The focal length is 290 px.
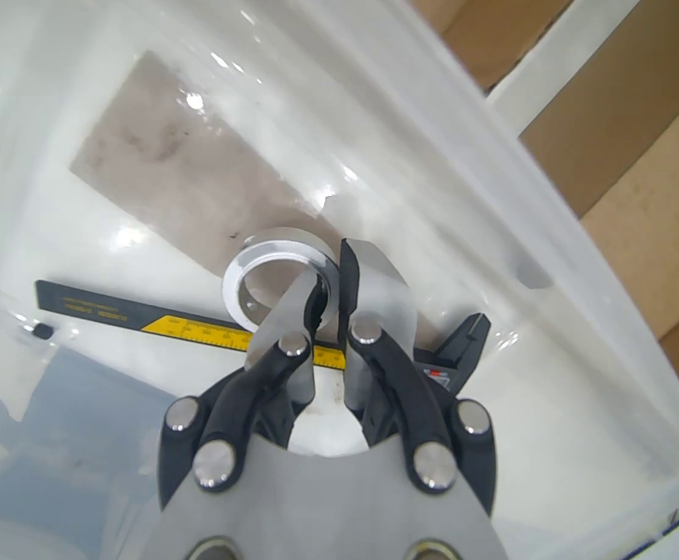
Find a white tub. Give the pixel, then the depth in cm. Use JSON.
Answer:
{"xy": [429, 160], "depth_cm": 12.7}

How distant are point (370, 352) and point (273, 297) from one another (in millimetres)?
85

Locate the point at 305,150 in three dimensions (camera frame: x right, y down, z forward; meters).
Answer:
(-0.014, -0.054, 0.118)

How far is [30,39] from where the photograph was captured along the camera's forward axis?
0.283 feet

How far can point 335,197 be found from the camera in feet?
0.423

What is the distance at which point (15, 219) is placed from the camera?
0.115 metres

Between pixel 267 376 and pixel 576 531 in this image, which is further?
pixel 576 531

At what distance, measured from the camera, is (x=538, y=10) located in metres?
0.059

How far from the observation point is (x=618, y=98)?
87mm

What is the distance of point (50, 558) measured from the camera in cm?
9.3

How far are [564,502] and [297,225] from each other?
0.430 meters

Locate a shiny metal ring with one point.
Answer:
[273,244]

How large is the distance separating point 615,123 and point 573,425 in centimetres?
25.8

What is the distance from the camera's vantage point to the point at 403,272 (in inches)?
5.96

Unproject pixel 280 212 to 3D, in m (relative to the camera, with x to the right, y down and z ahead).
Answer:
(-0.026, -0.030, 0.129)

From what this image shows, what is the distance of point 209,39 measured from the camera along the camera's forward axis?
9.6cm

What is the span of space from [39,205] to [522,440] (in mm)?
352

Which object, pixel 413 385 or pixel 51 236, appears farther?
pixel 51 236

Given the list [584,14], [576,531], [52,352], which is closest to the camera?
[584,14]
